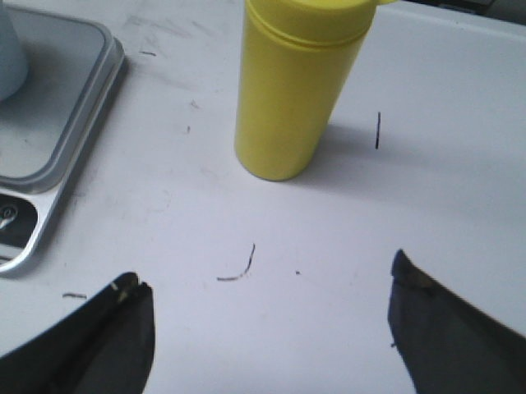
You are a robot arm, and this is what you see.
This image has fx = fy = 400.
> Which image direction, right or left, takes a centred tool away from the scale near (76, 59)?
right
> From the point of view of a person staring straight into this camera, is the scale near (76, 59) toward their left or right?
right
